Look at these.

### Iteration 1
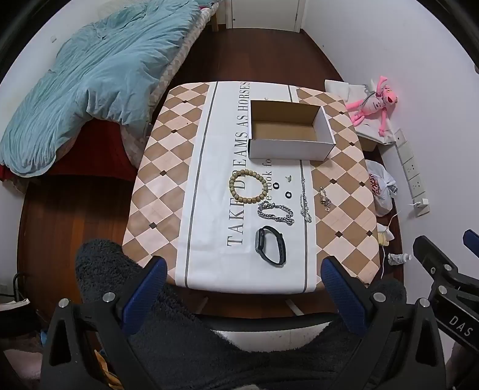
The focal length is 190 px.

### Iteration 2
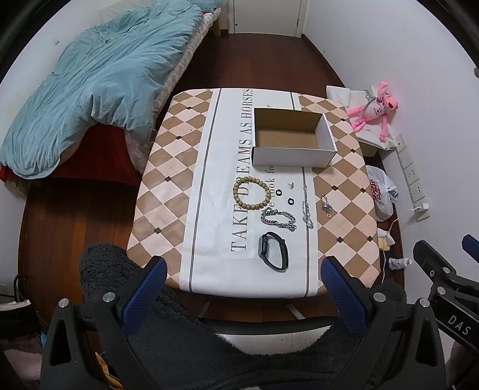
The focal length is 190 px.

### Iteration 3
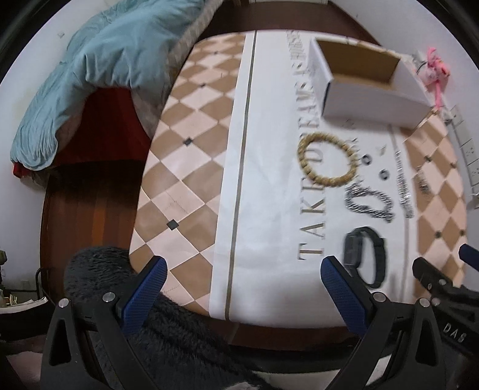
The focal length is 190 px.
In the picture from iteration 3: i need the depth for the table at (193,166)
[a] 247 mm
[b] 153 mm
[a]

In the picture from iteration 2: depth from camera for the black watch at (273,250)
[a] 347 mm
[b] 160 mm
[a]


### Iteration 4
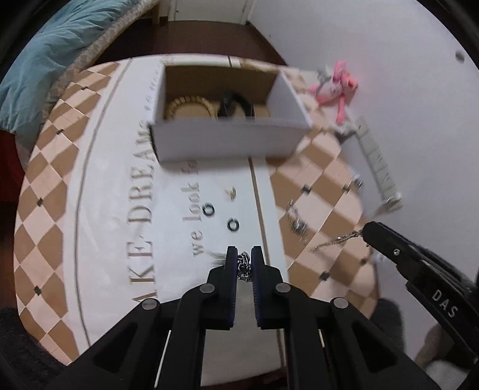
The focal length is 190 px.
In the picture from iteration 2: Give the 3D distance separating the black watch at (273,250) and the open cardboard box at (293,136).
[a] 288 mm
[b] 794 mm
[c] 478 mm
[a]

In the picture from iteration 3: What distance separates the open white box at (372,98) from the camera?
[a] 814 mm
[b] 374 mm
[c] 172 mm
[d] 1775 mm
[c]


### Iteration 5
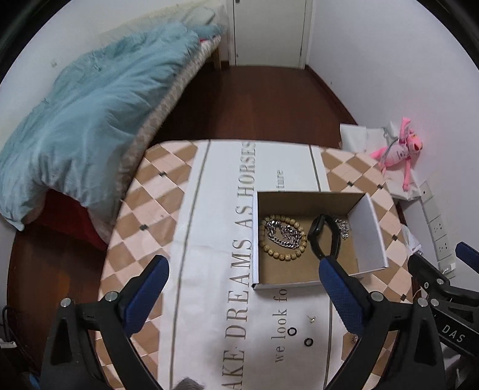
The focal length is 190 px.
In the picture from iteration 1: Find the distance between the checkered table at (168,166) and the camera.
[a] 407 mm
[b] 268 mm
[a]

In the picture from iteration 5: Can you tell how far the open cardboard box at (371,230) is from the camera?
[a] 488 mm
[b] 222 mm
[b]

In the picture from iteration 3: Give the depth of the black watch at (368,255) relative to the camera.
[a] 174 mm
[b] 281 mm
[a]

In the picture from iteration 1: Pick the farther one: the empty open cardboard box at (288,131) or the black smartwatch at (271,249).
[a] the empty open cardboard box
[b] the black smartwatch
[a]

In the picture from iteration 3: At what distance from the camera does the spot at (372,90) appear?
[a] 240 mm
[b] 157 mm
[b]

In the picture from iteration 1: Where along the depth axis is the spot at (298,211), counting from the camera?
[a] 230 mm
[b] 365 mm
[b]

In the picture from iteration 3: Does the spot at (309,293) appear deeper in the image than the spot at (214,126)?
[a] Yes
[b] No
[b]

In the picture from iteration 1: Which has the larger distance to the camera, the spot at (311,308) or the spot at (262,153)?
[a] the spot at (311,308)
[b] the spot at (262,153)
[a]

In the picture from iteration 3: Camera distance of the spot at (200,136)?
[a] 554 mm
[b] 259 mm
[b]

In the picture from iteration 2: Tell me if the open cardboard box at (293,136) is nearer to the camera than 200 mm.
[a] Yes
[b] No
[b]

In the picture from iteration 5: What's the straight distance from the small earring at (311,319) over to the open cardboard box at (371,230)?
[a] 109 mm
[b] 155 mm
[b]

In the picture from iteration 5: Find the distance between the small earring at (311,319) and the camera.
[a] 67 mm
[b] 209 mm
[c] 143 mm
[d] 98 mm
[b]

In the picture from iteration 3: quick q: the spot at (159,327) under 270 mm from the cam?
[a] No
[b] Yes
[b]

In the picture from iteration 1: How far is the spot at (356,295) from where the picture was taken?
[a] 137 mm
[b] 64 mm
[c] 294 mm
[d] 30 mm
[b]

